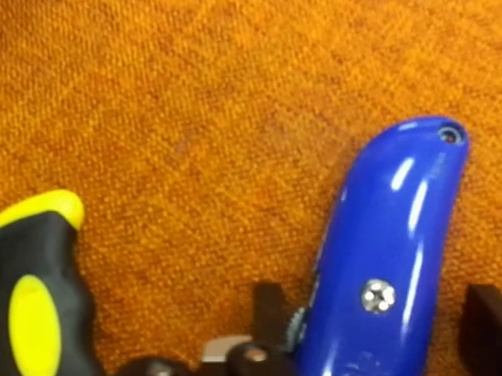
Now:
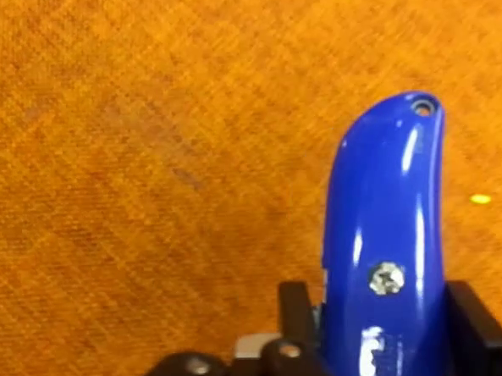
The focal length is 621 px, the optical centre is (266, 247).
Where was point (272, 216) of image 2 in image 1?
[498, 231]
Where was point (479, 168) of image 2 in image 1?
out of view
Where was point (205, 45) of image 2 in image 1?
[371, 34]
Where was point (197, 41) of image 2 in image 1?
[361, 32]
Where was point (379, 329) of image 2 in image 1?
moved
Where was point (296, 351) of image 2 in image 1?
on the gripper
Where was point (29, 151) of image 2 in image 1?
[185, 192]
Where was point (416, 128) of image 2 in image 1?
moved
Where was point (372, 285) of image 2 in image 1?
moved
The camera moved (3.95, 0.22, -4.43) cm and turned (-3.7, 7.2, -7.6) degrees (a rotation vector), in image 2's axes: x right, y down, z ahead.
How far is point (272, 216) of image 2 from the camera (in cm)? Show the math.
Same point in image 1: (498, 231)
Lens distortion: small
With the camera's turn undone = (498, 231) rotated by (3.7, -7.2, 7.6) degrees = (416, 217)
Parallax in x = 416 − 272 = 144 px
Pixels from centre = 416 − 266 = 150 px
Depth = (focal length × move right − pixels from centre × move ahead) / parallax = (621 × 3.95 − 150 × (-4.43)) / 144 = (2452.95 − (-664.5)) / 144 = 3117.45 / 144 = 21.6 cm
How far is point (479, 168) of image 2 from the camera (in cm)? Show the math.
Same point in image 1: out of view, so can't triangulate
Depth by eye ≈ 22.8 cm
